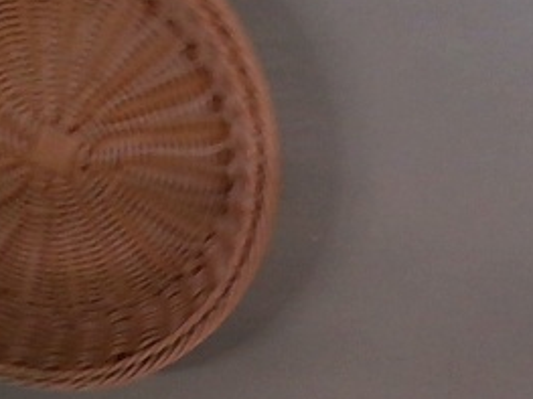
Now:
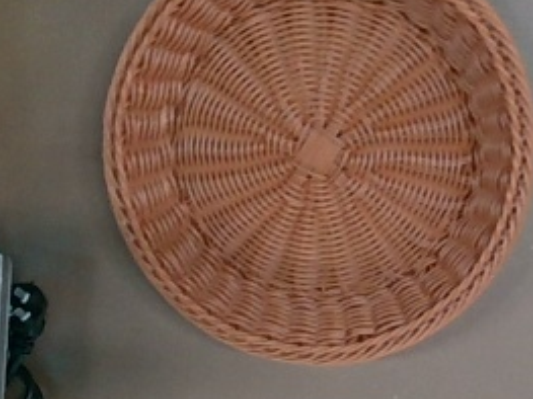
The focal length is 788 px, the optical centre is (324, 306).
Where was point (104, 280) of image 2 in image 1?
out of view
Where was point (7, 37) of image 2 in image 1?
out of view
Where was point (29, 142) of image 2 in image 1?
out of view
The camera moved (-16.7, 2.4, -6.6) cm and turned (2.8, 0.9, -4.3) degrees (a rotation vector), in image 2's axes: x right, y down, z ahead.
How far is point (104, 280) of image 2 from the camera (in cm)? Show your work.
In image 1: out of view, so can't triangulate
Depth by eye ≈ 62.2 cm
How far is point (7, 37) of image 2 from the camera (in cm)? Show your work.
In image 1: out of view, so can't triangulate
Depth by eye ≈ 58.2 cm
